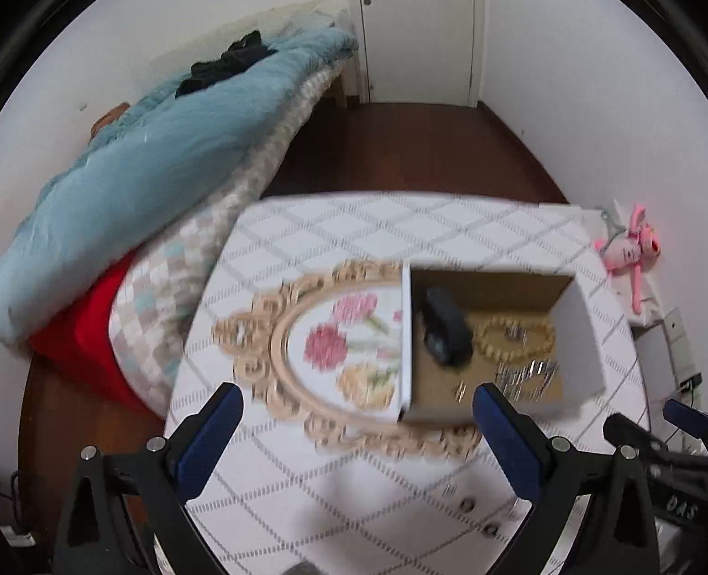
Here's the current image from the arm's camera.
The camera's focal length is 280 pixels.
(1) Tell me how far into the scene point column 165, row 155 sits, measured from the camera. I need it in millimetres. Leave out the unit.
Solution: 322
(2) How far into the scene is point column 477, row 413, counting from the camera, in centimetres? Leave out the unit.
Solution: 9.8
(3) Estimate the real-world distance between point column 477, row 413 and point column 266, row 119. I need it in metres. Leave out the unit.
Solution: 0.620
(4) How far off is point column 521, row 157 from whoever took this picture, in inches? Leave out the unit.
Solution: 50.1
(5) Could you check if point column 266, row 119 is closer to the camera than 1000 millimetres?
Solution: Yes.
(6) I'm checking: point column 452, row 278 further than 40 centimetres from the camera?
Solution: No.
